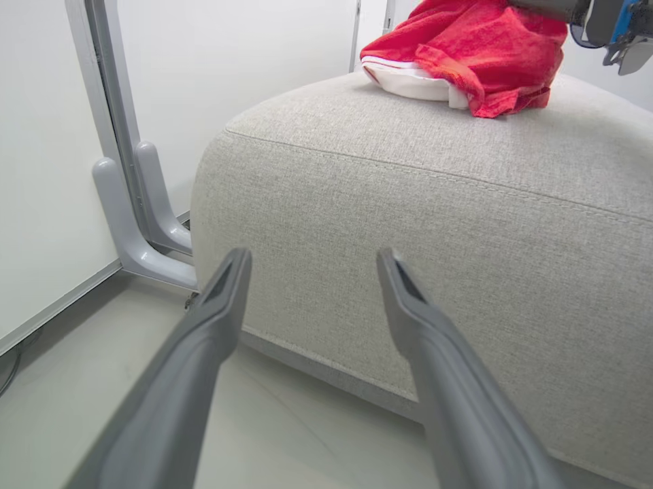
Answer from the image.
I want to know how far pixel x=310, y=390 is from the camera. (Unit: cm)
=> 45.8 centimeters
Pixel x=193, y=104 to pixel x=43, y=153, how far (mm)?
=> 283 millimeters
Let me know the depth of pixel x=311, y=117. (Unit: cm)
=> 30.2 centimeters
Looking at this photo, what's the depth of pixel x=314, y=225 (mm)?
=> 277 millimeters
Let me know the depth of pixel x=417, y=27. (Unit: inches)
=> 13.0 inches
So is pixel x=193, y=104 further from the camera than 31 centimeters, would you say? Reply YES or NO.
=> YES
